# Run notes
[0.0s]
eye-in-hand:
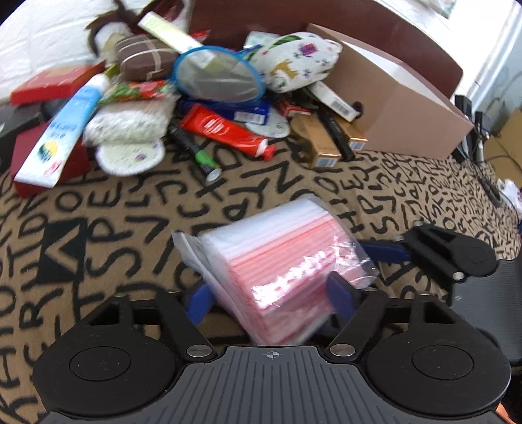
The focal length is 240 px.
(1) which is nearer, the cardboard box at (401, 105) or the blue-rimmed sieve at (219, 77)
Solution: the blue-rimmed sieve
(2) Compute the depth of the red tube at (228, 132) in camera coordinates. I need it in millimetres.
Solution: 251 mm
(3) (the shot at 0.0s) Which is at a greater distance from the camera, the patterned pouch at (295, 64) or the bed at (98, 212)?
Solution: the patterned pouch
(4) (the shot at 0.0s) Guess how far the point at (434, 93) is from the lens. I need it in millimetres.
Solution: 419 mm
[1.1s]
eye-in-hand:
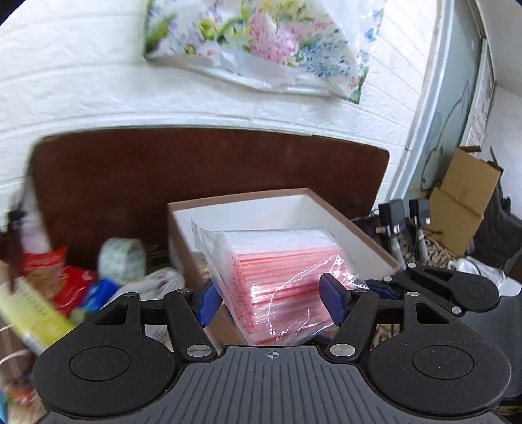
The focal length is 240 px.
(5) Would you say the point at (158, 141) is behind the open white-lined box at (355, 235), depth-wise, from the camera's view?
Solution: no
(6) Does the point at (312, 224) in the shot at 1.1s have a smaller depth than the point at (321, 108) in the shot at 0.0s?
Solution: no
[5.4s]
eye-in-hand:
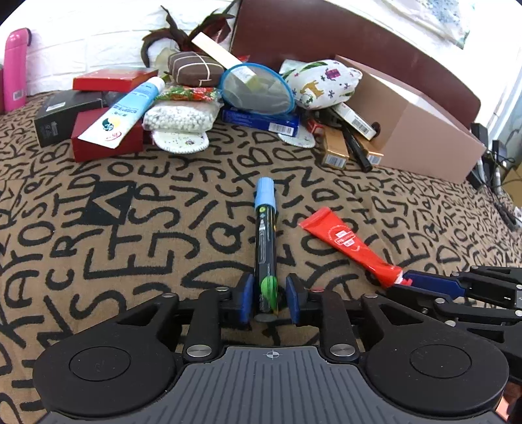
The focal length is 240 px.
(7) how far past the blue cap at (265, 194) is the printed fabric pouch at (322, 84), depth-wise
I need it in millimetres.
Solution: 71 mm
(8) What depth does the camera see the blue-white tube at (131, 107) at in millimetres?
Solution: 210 mm
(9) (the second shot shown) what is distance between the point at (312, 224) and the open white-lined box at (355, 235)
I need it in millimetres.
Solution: 118 mm
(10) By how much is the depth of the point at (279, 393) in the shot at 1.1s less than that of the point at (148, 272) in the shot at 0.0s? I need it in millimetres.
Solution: 104 mm
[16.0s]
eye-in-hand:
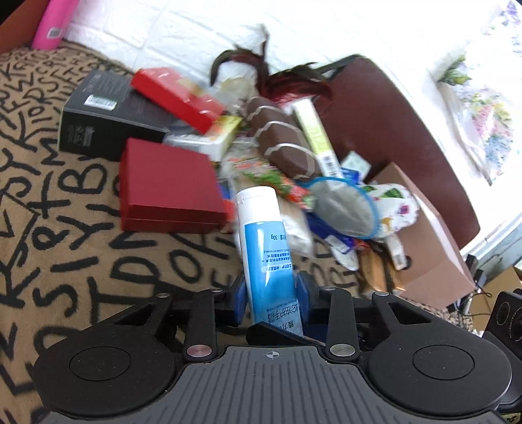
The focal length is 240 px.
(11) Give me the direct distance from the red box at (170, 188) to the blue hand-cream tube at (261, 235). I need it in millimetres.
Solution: 80 mm
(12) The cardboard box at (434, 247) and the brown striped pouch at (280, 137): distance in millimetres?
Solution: 306 mm
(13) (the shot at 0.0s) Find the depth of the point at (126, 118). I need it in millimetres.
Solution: 165 mm
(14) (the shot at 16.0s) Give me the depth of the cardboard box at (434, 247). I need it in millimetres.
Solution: 336 mm
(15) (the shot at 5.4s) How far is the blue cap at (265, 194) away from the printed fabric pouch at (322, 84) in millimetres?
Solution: 191 mm
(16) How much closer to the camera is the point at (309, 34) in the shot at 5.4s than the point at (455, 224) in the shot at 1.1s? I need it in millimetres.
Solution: 707 mm
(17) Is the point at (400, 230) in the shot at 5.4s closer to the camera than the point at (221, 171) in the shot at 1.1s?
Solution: yes
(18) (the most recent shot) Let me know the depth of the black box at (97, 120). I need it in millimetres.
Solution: 147 mm
